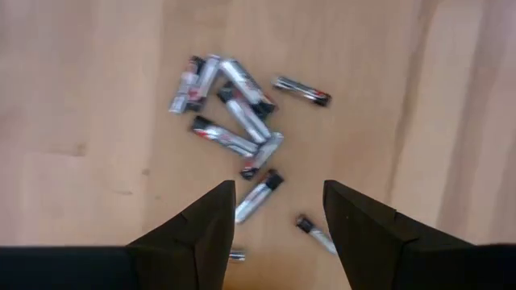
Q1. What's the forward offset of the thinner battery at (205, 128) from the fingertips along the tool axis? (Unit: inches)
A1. 3.2 inches

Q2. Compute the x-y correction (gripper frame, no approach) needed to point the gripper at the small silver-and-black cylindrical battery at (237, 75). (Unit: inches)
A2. 1.0 inches left and 1.6 inches up

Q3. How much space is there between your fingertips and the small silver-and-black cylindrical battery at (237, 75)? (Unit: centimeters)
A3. 10.3 centimeters

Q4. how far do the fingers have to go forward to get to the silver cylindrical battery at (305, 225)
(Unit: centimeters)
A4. 7.0 centimeters

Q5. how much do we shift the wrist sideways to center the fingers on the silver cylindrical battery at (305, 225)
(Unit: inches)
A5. 0.9 inches right

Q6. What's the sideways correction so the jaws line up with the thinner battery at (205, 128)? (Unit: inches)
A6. 1.9 inches left

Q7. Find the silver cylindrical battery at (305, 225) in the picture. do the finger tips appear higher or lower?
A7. higher

